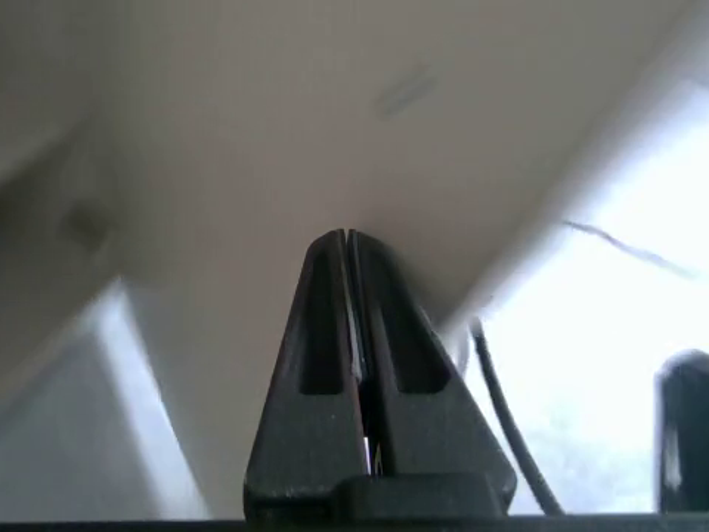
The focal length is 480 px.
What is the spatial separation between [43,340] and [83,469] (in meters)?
0.195

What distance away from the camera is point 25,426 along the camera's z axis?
0.580 m

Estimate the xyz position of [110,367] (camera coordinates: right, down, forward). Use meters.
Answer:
(-0.355, 0.146, 0.659)

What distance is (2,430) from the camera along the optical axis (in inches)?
22.25

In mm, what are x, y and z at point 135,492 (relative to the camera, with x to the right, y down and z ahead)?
(-289, 298, 598)

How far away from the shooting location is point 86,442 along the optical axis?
0.600 meters

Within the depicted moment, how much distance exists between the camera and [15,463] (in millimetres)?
559

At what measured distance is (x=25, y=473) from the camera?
55.9 cm

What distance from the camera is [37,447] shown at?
1.887 ft

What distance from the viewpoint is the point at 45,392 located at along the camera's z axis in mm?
606

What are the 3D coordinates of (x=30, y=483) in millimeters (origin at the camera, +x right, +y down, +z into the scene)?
(-407, 274, 557)

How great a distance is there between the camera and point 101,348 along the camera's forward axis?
0.664 meters

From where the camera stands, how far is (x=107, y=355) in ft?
2.168
